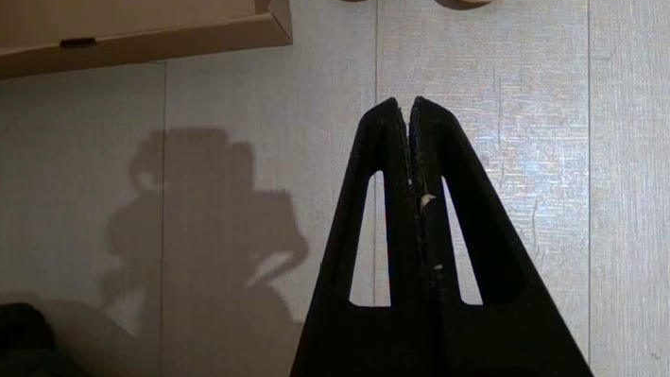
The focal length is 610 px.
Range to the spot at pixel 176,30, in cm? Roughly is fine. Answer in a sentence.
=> The depth of the spot at pixel 176,30 is 47 cm.
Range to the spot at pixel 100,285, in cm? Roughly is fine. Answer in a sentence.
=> The depth of the spot at pixel 100,285 is 61 cm.
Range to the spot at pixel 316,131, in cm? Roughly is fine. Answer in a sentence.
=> The depth of the spot at pixel 316,131 is 59 cm.
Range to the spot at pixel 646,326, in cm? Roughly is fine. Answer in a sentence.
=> The depth of the spot at pixel 646,326 is 58 cm.
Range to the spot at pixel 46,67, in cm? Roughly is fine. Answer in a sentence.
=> The depth of the spot at pixel 46,67 is 57 cm.
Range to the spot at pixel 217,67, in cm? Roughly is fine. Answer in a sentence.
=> The depth of the spot at pixel 217,67 is 59 cm.
